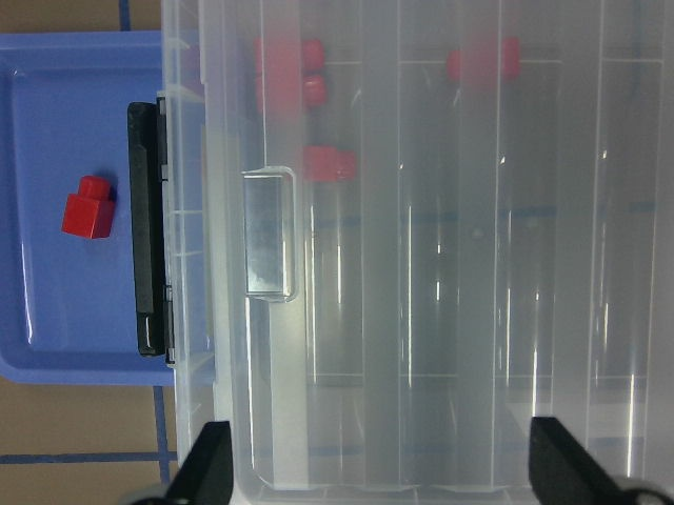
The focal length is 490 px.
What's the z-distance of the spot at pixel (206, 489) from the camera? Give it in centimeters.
12.0 cm.

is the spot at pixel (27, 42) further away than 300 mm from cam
Yes.

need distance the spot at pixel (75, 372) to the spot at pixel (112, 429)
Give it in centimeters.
7.5 cm.

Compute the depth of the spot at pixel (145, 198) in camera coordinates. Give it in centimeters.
33.1 cm.

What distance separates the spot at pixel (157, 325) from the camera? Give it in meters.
0.339 m.

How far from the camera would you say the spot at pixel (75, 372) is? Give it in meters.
0.479 m.

